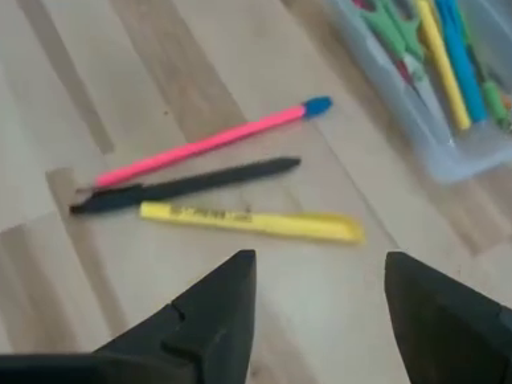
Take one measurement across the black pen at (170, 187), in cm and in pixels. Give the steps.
Physical size ~ 14.2 cm
Edge pixels: (71, 207), (299, 161)
Size in pixels = sqrt((299 - 71)**2 + (207 - 161)**2) = 233 px
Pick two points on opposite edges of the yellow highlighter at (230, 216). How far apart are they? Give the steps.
Physical size ~ 13.7 cm
Edge pixels: (141, 208), (363, 230)
Size in pixels = sqrt((363 - 141)**2 + (230 - 208)**2) = 223 px
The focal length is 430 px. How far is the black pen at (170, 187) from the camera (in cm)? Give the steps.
Depth = focal length * physical size / size in pixels = 430 * 14.2 / 233 = 26.2 cm
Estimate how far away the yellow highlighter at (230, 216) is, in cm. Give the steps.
Depth = focal length * physical size / size in pixels = 430 * 13.7 / 223 = 26.4 cm
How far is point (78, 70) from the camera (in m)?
0.297
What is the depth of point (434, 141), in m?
0.289
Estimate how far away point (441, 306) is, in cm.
7.6
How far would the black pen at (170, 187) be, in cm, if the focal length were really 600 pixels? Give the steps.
Depth = focal length * physical size / size in pixels = 600 * 14.2 / 233 = 36.6 cm
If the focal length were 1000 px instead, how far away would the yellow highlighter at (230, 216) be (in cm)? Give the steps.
Depth = focal length * physical size / size in pixels = 1000 * 13.7 / 223 = 61.4 cm
